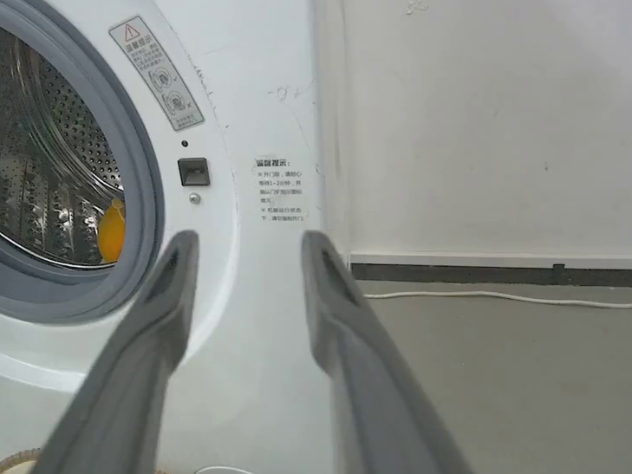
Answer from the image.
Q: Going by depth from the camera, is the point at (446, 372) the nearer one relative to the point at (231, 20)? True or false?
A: False
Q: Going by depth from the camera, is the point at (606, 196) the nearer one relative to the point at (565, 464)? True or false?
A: False
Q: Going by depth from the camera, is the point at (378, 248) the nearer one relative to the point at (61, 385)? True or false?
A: False
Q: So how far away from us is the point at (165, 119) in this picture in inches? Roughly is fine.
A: Around 11 inches
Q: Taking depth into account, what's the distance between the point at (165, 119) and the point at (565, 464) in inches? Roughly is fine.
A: Around 26 inches
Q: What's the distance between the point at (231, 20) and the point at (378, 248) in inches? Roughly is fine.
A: Around 28 inches
